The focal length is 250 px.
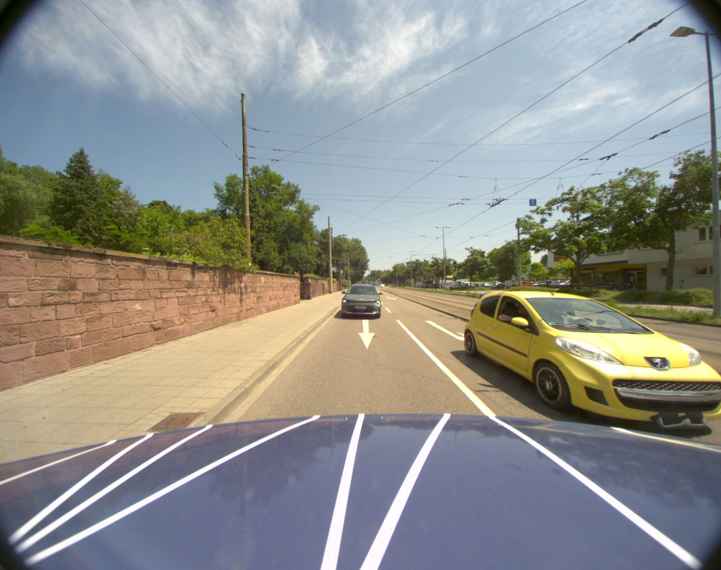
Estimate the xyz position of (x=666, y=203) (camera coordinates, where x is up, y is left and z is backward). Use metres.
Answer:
(6.21, -22.62, -18.78)

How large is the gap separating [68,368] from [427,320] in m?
11.1

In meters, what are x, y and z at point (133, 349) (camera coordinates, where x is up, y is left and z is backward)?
(-1.24, 4.56, -5.05)

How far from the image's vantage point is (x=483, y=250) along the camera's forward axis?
5184 centimetres

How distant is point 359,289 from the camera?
12.9 metres

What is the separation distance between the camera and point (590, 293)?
23836mm

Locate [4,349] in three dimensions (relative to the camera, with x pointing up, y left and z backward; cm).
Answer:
(-79, 459, -325)

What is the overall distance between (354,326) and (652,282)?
117 feet

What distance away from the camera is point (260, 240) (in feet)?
79.4

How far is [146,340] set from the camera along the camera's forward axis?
5.37 metres

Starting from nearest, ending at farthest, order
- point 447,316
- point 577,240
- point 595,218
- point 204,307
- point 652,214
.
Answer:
point 204,307
point 447,316
point 652,214
point 577,240
point 595,218

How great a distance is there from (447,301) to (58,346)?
2186 cm

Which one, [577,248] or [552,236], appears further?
[552,236]

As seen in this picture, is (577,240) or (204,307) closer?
(204,307)

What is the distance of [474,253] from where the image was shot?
54.3 m

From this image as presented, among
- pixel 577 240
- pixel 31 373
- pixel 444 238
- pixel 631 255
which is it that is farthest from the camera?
pixel 444 238

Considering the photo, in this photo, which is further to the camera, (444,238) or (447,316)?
(444,238)

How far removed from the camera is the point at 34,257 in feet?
11.5

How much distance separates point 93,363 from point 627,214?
30926 mm

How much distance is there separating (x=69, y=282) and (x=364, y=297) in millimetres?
9084

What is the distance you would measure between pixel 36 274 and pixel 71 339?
1096mm

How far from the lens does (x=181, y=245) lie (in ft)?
29.0

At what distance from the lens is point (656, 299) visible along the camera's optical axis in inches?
717
